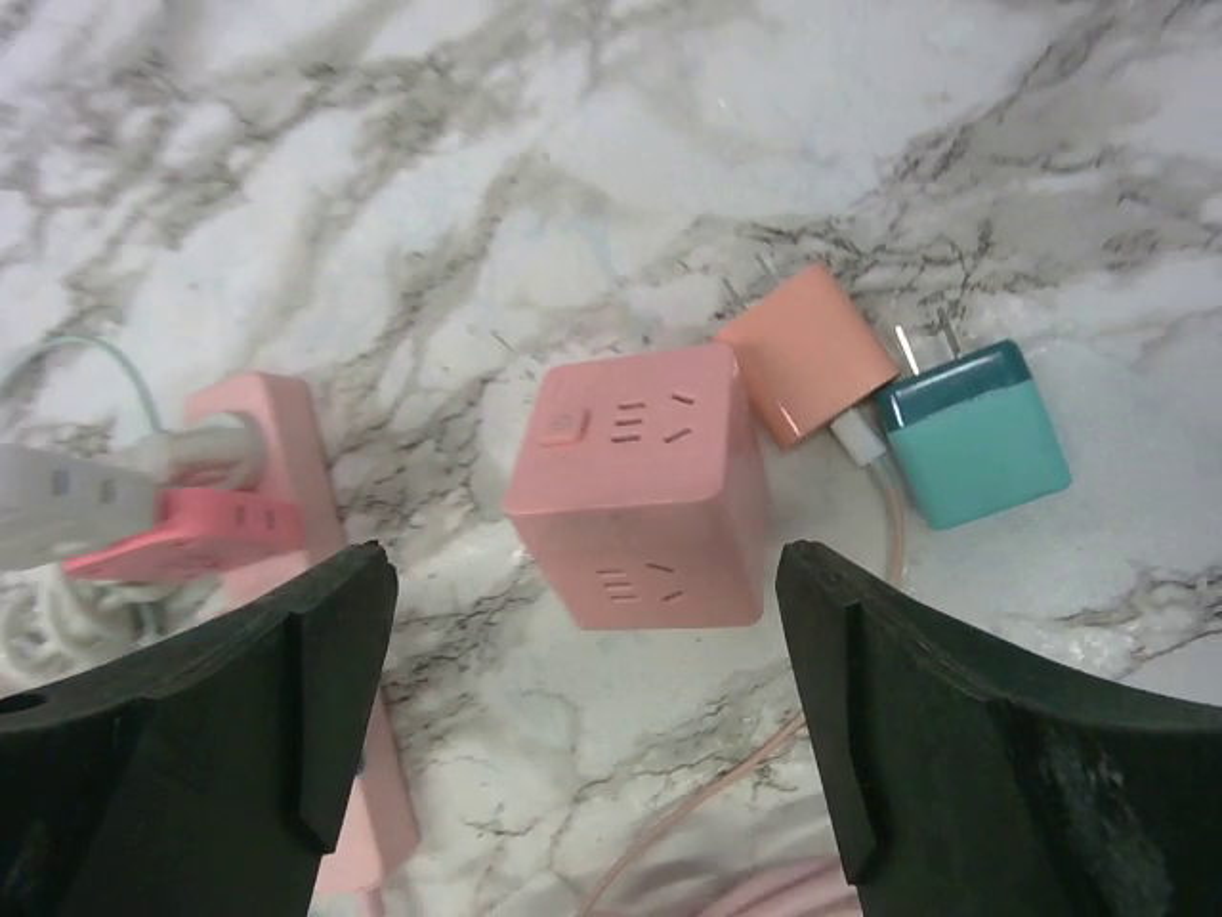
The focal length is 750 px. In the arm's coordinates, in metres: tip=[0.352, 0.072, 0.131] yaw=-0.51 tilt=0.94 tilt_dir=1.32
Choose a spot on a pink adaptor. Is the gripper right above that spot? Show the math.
Pink adaptor: pixel (638, 488)
Spot straight below the gripper: (650, 543)
Offset right in the picture ≈ -0.001 m
Offset up in the picture ≈ 0.014 m
Picture right, in the arm's axes = (cos(yaw), sin(yaw)) = (cos(-0.51), sin(-0.51)) = (0.873, -0.488)
Picture up, in the arm's axes = (-sin(yaw), cos(yaw)) = (0.488, 0.873)
Move = offset right * picture right + offset up * picture up = -0.001 * (0.873, -0.488) + 0.014 * (0.488, 0.873) = (0.006, 0.013) m
Target = tip + move = (0.352, 0.072) + (0.006, 0.013) = (0.358, 0.085) m
Length of the move = sqrt(0.006^2 + 0.013^2) = 0.014 m
Lined up (within 0.02 m)? 0.014 < 0.02, so yes
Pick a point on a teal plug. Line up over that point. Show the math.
Teal plug: pixel (969, 428)
Spot straight below the gripper: (650, 543)
Offset right in the picture ≈ 0.079 m
Offset up in the picture ≈ 0.029 m
Picture right, in the arm's axes = (cos(yaw), sin(yaw)) = (cos(-0.51), sin(-0.51)) = (0.873, -0.488)
Picture up, in the arm's axes = (-sin(yaw), cos(yaw)) = (0.488, 0.873)
Move = offset right * picture right + offset up * picture up = 0.079 * (0.873, -0.488) + 0.029 * (0.488, 0.873) = (0.083, -0.013) m
Target = tip + move = (0.352, 0.072) + (0.083, -0.013) = (0.435, 0.059) m
Length of the move = sqrt(0.083^2 + (-0.013)^2) = 0.084 m
Lined up before moving (within 0.02 m)? 0.084 >= 0.02, so no
